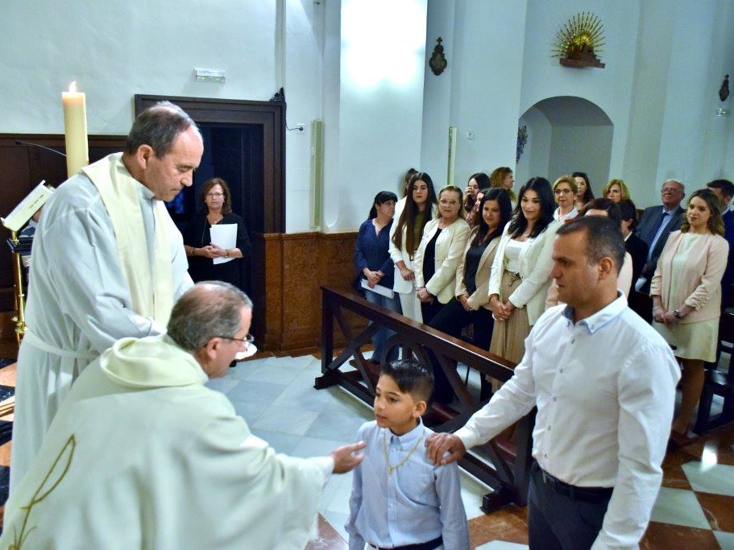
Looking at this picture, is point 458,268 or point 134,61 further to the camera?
point 134,61

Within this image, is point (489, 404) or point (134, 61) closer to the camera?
point (489, 404)

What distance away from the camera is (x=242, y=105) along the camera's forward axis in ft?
18.5

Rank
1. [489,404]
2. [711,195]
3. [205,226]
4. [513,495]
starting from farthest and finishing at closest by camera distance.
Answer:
[205,226] > [711,195] > [513,495] > [489,404]

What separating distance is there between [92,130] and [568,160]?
268 inches

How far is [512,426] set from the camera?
3757 mm

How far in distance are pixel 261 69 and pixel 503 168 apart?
2599 millimetres

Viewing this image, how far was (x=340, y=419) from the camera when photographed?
13.9ft

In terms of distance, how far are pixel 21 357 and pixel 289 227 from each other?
12.8ft

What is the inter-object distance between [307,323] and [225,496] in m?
4.51

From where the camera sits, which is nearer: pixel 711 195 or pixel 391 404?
pixel 391 404

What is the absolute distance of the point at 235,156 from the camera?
6313mm

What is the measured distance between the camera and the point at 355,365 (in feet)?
15.2

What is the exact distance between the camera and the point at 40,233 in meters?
2.03

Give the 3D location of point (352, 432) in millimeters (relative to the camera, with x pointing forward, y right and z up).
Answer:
(4081, -94, -1013)

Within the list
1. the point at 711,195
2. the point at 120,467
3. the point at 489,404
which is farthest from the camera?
the point at 711,195

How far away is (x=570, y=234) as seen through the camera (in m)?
1.71

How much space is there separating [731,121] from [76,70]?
8.52 metres

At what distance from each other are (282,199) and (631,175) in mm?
5260

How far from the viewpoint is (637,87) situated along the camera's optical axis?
27.9 feet

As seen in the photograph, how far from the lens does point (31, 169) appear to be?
16.9 feet

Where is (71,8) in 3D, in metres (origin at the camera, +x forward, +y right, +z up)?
(5.02, -2.37, 2.14)

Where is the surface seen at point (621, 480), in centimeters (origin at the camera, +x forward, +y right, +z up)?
(160, 64, -51)
